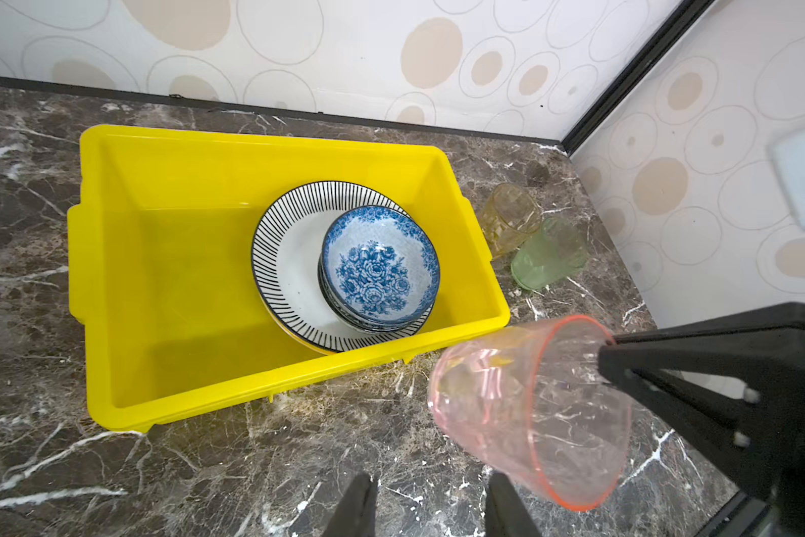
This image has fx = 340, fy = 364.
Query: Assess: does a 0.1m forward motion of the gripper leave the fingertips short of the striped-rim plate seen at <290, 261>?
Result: yes
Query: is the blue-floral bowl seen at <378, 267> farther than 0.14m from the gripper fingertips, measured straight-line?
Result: yes
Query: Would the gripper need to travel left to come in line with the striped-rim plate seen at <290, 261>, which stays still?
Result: yes
